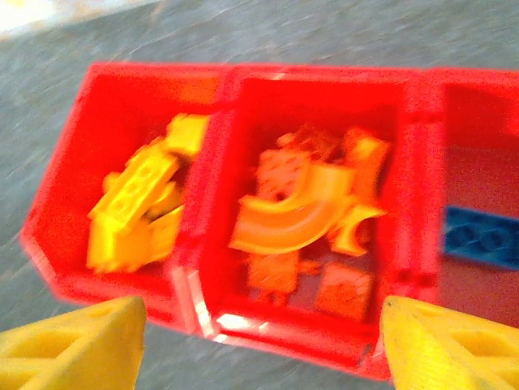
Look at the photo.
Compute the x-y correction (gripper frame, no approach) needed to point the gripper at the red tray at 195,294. 4.0 centimeters to the left; 6.4 centimeters down
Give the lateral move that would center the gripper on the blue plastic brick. 14.2 centimeters to the right
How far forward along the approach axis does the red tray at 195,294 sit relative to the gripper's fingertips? 7.4 centimeters
